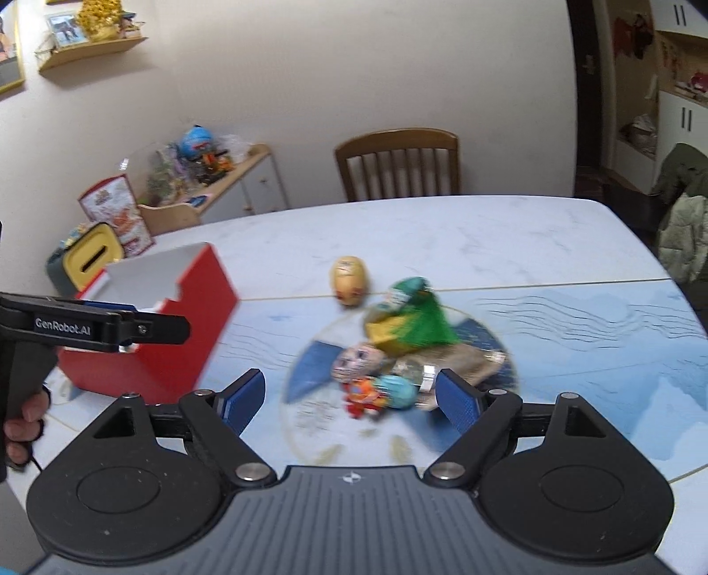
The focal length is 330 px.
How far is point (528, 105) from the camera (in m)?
0.973
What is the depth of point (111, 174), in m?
0.820
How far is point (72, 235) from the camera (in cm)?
57.1
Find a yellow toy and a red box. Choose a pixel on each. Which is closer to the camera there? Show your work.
Yellow toy: at (350, 282), depth ≈ 41.1 cm
Red box: at (185, 280), depth ≈ 37.4 cm
Compare the depths: 37.4 < 41.1
Closer to the camera: red box
